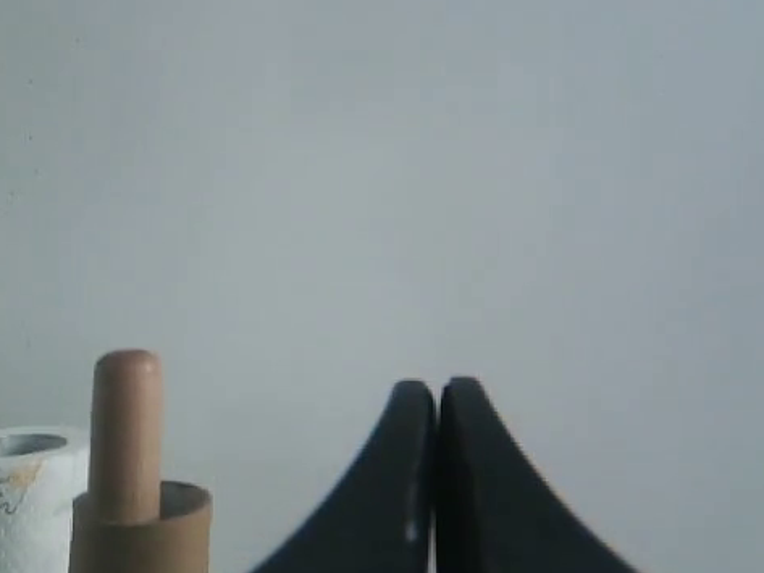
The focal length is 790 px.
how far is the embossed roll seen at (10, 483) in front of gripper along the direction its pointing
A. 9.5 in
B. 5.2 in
A.

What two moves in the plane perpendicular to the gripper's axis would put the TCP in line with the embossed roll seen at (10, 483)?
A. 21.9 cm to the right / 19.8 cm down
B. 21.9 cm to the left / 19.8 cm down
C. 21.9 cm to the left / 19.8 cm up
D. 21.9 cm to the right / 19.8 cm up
B.

